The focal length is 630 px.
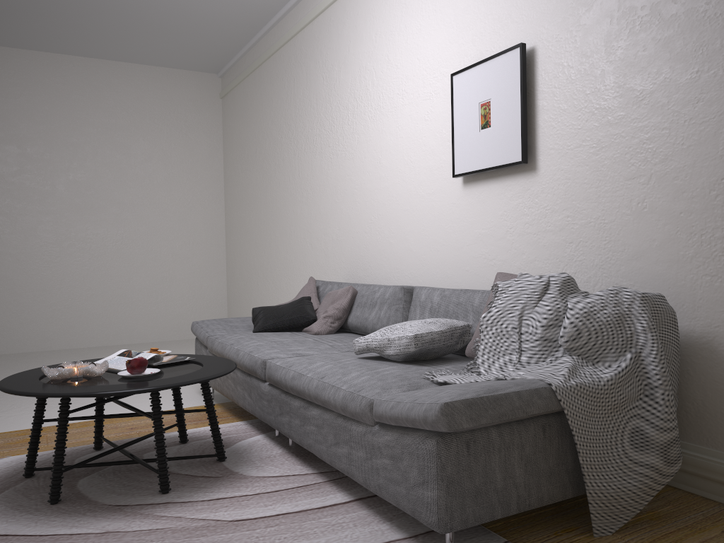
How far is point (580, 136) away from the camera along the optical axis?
2.78m

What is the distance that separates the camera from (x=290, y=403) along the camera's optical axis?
9.05 feet

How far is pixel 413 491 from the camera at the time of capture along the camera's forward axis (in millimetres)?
1890

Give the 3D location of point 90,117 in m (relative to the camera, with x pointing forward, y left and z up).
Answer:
(6.96, 3.29, 1.72)

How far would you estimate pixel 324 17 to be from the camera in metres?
5.05

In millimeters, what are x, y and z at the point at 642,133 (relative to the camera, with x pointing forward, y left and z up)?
(2501, -1019, 552)

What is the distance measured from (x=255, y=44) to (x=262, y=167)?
1297 mm

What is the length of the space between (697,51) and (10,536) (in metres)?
2.92

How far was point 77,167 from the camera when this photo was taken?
6.90m

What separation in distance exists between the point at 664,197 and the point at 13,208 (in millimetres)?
6529

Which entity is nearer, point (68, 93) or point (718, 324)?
point (718, 324)

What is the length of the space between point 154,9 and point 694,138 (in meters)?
5.04

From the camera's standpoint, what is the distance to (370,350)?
275 cm

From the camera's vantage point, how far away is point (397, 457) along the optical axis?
1.96 meters

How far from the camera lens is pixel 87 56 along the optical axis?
22.6 feet

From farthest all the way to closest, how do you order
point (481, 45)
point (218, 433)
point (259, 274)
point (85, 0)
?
point (259, 274) → point (85, 0) → point (481, 45) → point (218, 433)

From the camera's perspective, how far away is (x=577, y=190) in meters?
2.80

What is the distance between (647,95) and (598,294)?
0.84m

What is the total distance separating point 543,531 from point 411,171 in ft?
8.10

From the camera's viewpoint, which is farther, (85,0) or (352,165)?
(85,0)

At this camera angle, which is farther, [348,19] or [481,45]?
[348,19]

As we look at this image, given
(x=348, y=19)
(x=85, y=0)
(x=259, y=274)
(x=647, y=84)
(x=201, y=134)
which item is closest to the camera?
(x=647, y=84)

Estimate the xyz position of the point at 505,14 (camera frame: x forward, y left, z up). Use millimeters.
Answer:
(3177, -602, 1307)
